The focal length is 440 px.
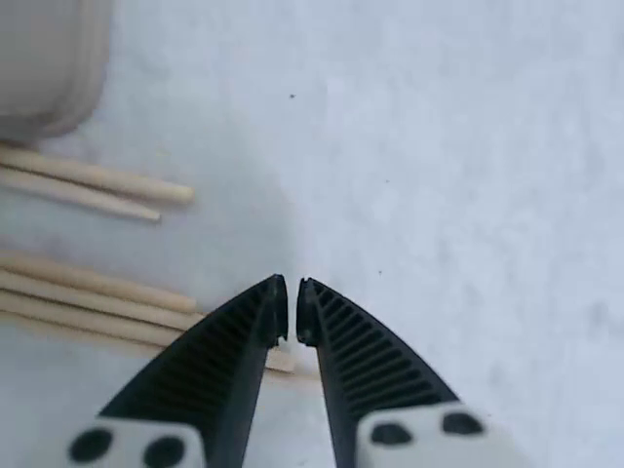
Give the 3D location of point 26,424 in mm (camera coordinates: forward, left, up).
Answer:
(183, 116, -81)

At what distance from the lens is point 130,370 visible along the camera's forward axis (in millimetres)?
176

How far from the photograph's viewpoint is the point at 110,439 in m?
0.077

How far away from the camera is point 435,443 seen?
0.076m

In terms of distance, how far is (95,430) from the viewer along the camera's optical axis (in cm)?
7.8

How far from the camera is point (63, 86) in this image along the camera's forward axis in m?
0.144

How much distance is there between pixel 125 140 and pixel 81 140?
15 mm

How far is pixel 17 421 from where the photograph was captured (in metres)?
0.183

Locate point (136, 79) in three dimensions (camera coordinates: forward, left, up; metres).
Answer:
(0.154, 0.059, 0.051)

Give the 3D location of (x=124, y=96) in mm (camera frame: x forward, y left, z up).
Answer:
(155, 63, 46)

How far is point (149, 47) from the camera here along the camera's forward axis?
0.495 ft

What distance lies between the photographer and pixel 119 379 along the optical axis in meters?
0.177

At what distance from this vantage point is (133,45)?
0.494ft
